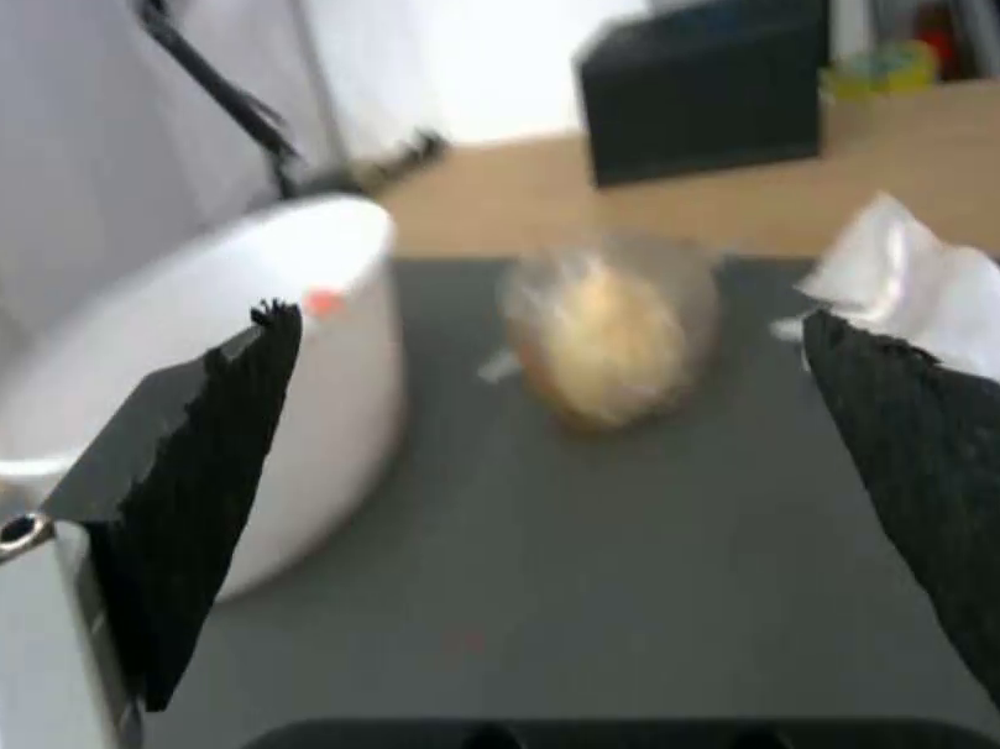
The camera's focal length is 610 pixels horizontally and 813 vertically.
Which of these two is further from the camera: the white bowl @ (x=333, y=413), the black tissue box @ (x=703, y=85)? The black tissue box.
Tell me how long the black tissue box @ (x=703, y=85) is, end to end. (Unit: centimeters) About 19.4 cm.
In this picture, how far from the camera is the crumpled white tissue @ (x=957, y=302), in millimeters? About 278 mm.
